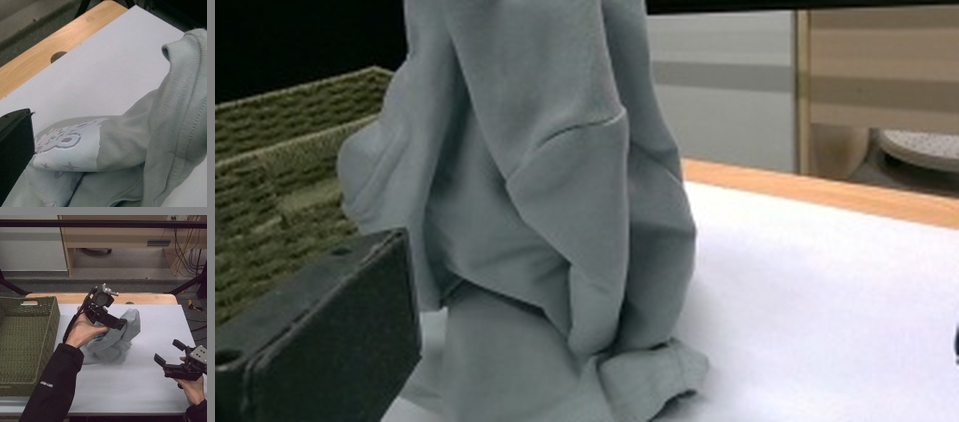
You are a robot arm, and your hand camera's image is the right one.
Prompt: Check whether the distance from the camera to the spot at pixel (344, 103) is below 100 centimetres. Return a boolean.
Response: true

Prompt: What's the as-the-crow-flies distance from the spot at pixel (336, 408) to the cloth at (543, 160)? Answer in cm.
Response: 15.8 centimetres

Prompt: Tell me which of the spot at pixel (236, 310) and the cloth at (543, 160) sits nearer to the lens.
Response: the cloth at (543, 160)

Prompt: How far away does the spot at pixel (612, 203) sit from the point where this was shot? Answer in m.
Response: 0.233 metres

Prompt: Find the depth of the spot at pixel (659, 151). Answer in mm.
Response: 265 millimetres

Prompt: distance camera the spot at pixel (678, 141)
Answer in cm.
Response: 174.2 centimetres

